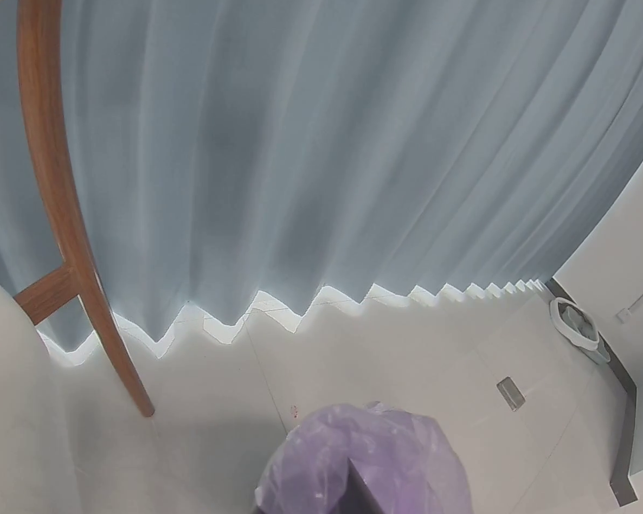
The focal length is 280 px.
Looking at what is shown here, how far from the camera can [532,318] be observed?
1335mm

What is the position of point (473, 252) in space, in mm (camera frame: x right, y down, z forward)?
(562, -32, 980)

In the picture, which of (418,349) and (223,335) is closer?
(223,335)

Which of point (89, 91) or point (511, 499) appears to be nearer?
point (89, 91)

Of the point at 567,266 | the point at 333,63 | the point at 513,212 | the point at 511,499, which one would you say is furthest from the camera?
the point at 567,266

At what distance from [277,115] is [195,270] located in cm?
36.5

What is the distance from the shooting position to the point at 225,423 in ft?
1.566

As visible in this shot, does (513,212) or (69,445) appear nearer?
(69,445)

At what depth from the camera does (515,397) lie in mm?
812

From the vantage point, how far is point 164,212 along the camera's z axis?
0.414 meters

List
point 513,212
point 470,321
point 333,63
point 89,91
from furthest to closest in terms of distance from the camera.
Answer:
point 470,321
point 513,212
point 333,63
point 89,91

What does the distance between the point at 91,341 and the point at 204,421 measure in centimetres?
32.8

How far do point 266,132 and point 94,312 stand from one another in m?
0.318

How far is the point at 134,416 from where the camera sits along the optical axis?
41.7 centimetres

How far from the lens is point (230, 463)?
418 millimetres

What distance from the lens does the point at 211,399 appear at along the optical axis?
0.508 metres

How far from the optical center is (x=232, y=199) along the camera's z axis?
465 millimetres

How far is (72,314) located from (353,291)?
727 millimetres

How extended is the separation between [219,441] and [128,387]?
21.7 cm

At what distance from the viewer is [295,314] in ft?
2.572

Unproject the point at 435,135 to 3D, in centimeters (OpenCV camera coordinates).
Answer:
(25.0, -27.6, 59.2)

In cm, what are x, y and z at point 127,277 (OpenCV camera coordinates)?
(-35.1, 2.5, 44.5)

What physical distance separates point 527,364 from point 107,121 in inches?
59.18
